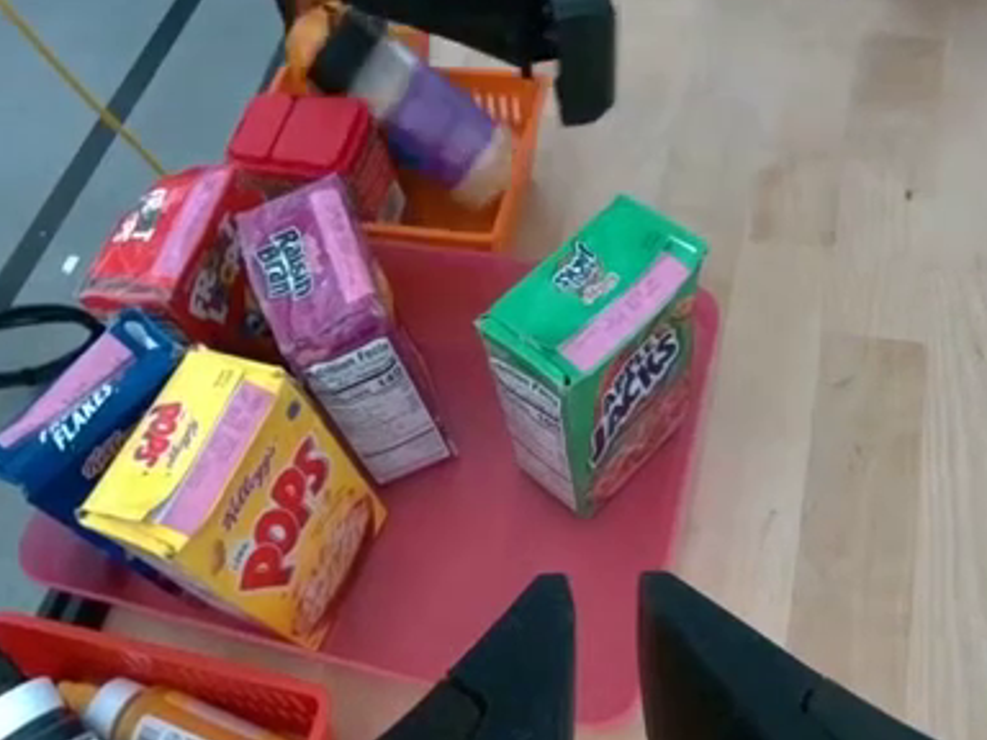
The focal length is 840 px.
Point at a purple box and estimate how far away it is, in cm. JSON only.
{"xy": [332, 319], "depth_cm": 28.6}
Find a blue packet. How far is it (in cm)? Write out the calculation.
Location: (68, 427)
Opposite edges: (58, 517), (182, 346)
Span in pixels = √((182 − 58)² + (517 − 346)²) = 211 px
Physical span ≈ 7.2 cm
Depth = focal length × physical span ÷ span in pixels = 840 × 7.2 ÷ 211 = 28.7 cm
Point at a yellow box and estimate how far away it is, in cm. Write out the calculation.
Location: (235, 486)
Opposite edges: (191, 589), (307, 398)
Span in pixels = √((307 − 191)² + (589 − 398)²) = 223 px
Physical span ≈ 7.5 cm
Depth = focal length × physical span ÷ span in pixels = 840 × 7.5 ÷ 223 = 28.3 cm
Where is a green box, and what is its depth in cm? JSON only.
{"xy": [589, 345], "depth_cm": 27.2}
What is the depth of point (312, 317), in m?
0.288
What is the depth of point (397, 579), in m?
0.373
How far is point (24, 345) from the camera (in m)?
1.470
